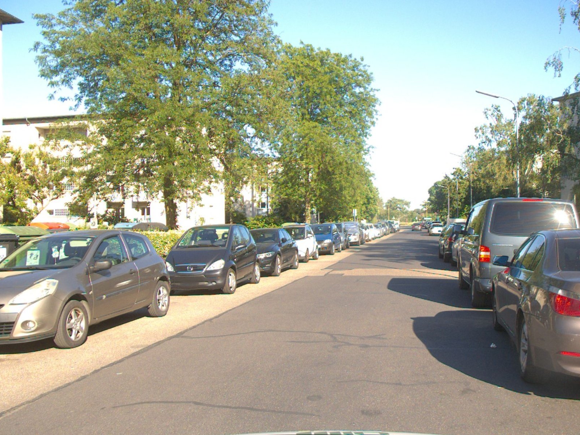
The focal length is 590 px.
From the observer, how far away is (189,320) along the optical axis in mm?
9635

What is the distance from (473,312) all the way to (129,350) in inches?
226

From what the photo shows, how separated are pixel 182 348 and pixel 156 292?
8.48ft

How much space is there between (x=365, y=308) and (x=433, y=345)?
10.4ft

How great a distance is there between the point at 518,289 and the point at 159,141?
2076 centimetres

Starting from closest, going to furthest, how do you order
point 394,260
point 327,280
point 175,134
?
point 327,280 → point 394,260 → point 175,134

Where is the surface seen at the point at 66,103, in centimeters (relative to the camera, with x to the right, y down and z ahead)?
(-1082, -528, 2873)

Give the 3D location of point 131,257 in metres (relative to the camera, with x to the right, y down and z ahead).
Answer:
(-2.52, 0.60, 9.39)

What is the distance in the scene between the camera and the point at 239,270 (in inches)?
545

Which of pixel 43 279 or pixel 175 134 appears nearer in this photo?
pixel 43 279

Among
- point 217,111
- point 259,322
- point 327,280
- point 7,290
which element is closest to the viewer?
point 7,290

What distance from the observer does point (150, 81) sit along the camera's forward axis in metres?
26.6

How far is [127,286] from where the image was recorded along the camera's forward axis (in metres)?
8.97

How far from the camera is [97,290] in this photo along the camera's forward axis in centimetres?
829

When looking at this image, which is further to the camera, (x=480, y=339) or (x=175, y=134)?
(x=175, y=134)

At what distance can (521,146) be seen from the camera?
3501 cm

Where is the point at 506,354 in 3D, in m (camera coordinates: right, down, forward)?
(2.53, 1.53, 6.77)

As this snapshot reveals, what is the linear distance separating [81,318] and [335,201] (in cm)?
6752

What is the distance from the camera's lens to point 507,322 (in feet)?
25.6

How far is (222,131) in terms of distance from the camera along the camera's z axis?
28.4 meters

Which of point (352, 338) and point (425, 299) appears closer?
point (352, 338)

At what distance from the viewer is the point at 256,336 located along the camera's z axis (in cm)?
807

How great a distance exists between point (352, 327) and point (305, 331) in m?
0.80
